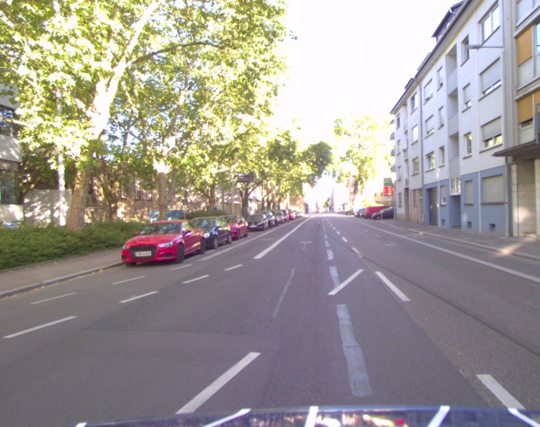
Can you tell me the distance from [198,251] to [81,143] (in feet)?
17.7

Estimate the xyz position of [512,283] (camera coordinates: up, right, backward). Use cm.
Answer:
(-154, 537, -792)

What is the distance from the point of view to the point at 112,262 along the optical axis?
1438 cm

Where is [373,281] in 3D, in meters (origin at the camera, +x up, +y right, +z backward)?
(-1.57, 2.43, -8.69)

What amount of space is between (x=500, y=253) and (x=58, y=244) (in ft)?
50.4

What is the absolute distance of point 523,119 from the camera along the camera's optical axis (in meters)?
15.3

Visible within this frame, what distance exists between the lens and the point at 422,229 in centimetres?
2561

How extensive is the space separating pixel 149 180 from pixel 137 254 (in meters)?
37.7

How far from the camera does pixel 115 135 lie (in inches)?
1581

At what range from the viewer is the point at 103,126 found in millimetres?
15934

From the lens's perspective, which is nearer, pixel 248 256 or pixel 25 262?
pixel 25 262

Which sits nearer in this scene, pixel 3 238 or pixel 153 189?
pixel 3 238

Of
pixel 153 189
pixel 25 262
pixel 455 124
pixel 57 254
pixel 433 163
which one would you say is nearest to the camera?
pixel 25 262

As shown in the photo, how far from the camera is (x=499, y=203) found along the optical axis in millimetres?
17731

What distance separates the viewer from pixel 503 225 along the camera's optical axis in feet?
56.2

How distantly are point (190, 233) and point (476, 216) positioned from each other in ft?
51.2

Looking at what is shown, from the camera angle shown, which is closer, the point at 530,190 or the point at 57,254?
the point at 57,254

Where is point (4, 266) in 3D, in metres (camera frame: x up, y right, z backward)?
(-1.47, -7.18, -11.66)

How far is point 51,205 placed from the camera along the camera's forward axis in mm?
39703

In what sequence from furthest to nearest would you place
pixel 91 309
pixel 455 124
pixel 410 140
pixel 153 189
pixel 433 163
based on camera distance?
pixel 153 189 > pixel 410 140 > pixel 433 163 > pixel 455 124 > pixel 91 309

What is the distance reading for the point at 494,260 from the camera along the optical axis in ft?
37.7

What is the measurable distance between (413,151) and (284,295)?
30.7 meters

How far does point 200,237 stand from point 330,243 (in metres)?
6.44
